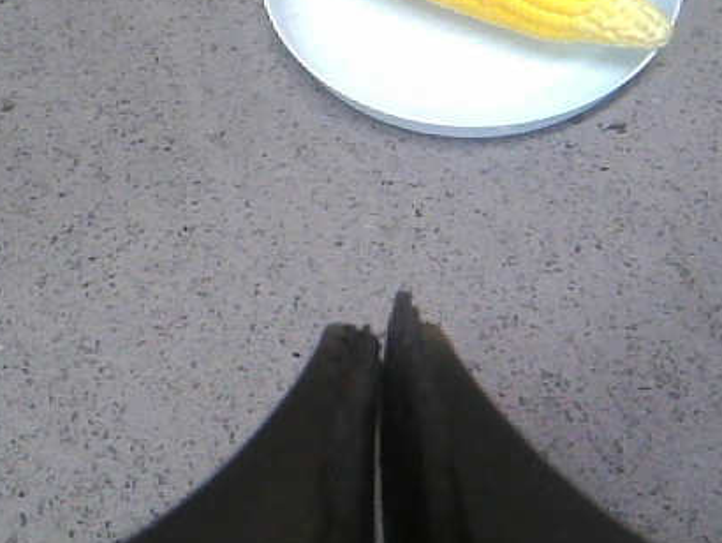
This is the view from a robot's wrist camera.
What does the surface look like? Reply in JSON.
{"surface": "grey with dark speckles"}
distance from camera to the plate at (419, 69)?
36.2 centimetres
Find the distance between the spot at pixel (226, 265) and the camera.
32.8 centimetres
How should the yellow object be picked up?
Gently, gripping across its narrow width
Along the viewing direction, how far away is the spot at pixel (682, 282)?
31.4 centimetres
The spot at pixel (530, 201) — depth?
33.3 centimetres
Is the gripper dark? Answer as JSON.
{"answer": "yes"}
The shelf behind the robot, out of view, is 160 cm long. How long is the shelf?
160 cm
